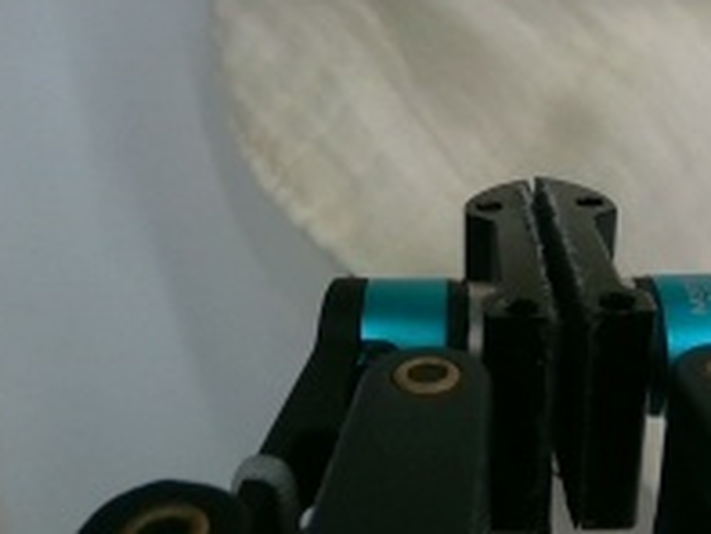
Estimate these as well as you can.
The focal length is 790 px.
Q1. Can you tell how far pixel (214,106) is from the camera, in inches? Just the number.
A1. 6.9

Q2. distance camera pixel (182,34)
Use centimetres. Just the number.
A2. 18.4

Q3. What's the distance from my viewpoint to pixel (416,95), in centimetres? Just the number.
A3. 14.9

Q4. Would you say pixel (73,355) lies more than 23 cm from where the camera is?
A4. No.

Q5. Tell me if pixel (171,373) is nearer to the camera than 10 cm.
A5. No.

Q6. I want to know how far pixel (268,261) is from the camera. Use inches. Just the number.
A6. 6.2

